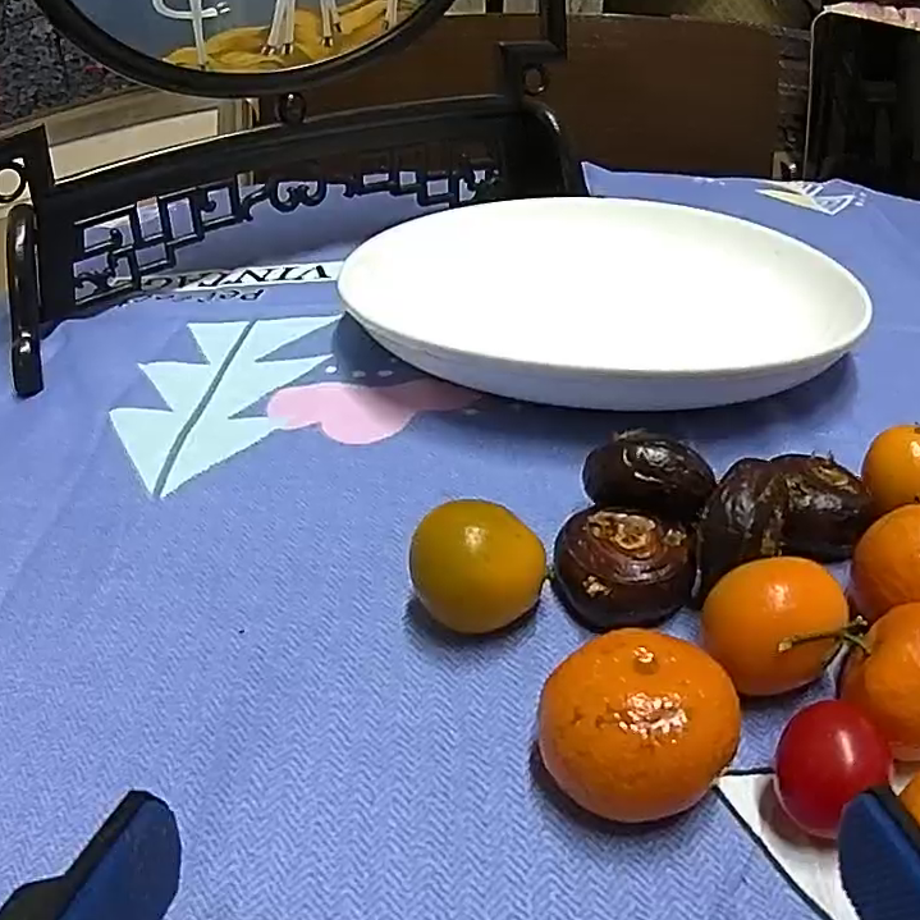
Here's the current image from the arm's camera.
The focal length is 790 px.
1. Say someone nudges the empty white plate located at <604, 320> straight away from the middle of the picture. Would it slide right or left?
Right
2. A crop window starts centred on the image; to move it farther from the empty white plate located at <604, 320>, should it slide right or left?
Left
3. To slide the red cherry tomato located at <834, 768> toward the yellow-green fruit located at <479, 566>, which way do I push it, left or right, from the camera's view?
Left
4. After spinning the image half a turn, is the red cherry tomato located at <834, 768> on the left-hand side?
Yes
